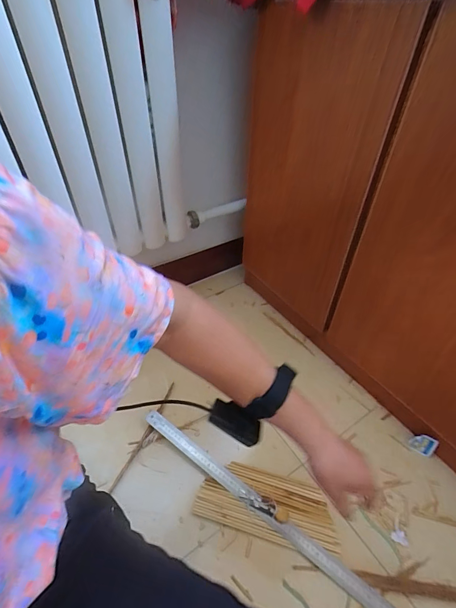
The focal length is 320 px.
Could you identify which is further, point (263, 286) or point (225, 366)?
point (263, 286)

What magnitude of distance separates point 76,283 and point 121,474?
0.615 meters

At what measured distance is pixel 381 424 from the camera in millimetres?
779

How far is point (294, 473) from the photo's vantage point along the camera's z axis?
69.7 centimetres

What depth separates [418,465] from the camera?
2.345ft

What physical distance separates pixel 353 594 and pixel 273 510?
0.581ft

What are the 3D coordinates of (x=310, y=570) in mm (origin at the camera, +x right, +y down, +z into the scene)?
(149, 483, 578)

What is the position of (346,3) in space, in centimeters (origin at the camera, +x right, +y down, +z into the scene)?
(18.7, -47.2, 50.2)

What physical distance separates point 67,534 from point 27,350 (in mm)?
232

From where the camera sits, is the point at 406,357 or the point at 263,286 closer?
the point at 406,357

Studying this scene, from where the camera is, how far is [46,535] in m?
0.286

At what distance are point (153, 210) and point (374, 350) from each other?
0.630 m

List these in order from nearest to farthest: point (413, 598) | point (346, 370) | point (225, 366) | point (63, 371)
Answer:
1. point (63, 371)
2. point (225, 366)
3. point (413, 598)
4. point (346, 370)

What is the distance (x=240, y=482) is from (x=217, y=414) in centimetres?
36.0

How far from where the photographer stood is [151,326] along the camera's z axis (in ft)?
0.961

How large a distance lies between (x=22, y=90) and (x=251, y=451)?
0.795 metres

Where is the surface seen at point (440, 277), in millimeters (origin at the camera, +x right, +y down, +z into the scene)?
(389, -48, 584)

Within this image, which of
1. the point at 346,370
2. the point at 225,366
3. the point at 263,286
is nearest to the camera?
the point at 225,366

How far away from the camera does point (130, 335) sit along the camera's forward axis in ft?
0.889

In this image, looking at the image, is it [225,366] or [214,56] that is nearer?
[225,366]

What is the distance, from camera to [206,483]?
2.164 ft

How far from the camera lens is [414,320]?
0.651 m

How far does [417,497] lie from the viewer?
2.205 ft
